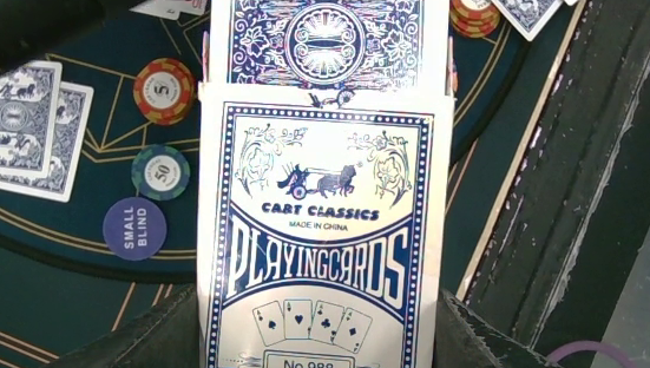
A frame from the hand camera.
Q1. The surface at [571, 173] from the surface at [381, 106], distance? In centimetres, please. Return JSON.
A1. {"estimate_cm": 31.5}

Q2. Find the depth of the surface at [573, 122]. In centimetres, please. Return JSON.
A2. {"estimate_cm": 39.4}

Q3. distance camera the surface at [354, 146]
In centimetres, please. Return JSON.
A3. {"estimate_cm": 13.0}

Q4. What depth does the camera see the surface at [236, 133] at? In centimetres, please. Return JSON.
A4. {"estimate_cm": 13.4}

